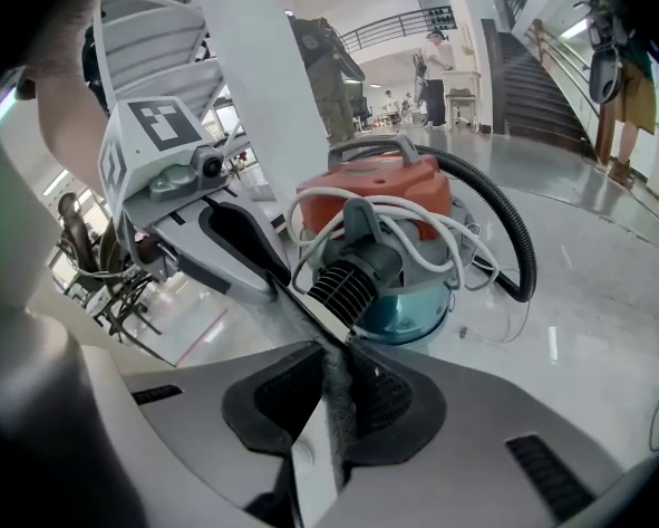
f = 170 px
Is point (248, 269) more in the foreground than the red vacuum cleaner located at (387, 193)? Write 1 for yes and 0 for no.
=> 1
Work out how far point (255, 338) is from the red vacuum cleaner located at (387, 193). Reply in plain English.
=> It comes to 25.5 inches.
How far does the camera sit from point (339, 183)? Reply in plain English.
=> 7.0 inches or so.
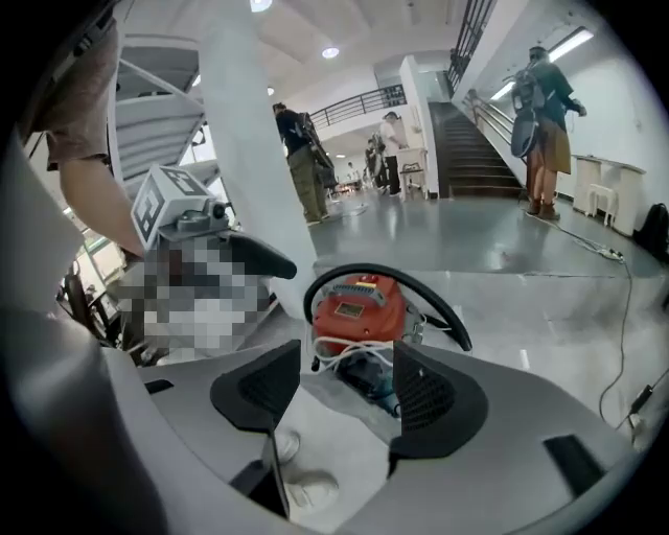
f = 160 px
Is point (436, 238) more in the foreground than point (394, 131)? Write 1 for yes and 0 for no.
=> 1
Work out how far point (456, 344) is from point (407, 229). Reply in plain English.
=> It comes to 32.8 inches.
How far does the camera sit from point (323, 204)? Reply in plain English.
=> 79.6 inches or so.
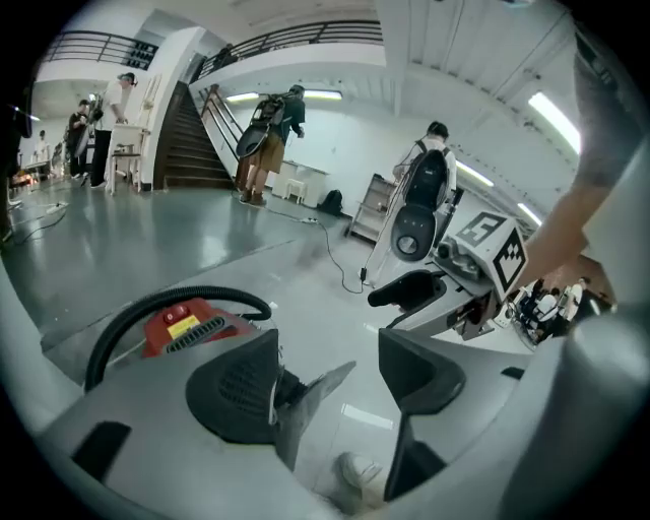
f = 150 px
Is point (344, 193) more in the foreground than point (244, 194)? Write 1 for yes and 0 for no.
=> 0
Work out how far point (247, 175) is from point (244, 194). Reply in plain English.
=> It comes to 35.9 inches.
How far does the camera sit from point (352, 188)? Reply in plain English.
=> 117.3 inches or so.
